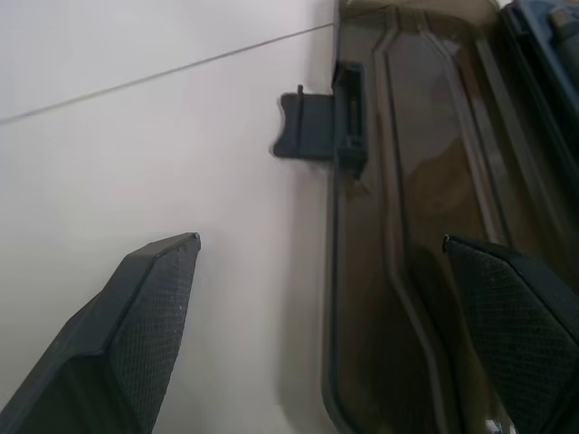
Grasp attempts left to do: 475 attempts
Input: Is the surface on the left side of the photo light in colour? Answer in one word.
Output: Yes
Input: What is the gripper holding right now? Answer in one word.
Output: Nothing
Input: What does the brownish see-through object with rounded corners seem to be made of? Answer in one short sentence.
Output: It seems to be made of tinted plastic.
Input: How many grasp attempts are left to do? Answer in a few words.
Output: 475 attempts
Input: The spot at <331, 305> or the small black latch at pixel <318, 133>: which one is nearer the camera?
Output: The spot at <331, 305>
